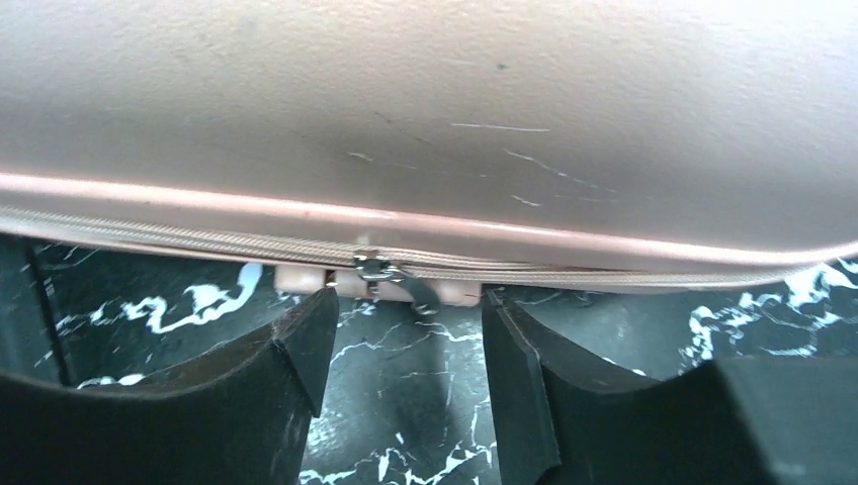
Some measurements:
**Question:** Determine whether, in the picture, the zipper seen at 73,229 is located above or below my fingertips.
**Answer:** Above.

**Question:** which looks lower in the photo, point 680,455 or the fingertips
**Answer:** Point 680,455.

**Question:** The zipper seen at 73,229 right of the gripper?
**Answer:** No.

